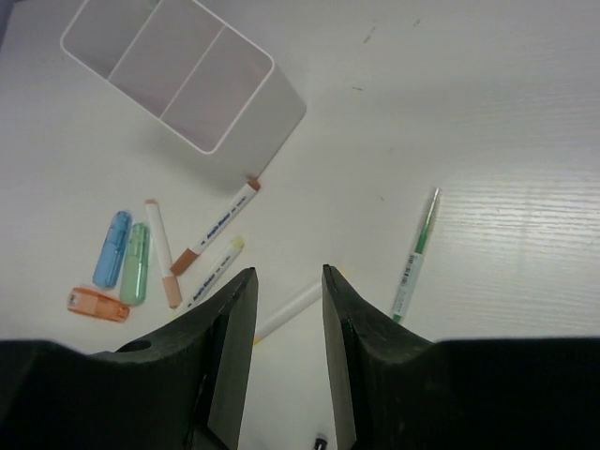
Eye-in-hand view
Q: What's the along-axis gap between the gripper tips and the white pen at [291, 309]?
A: ~6.5 cm.
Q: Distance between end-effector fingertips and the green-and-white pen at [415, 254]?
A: ~15.8 cm.
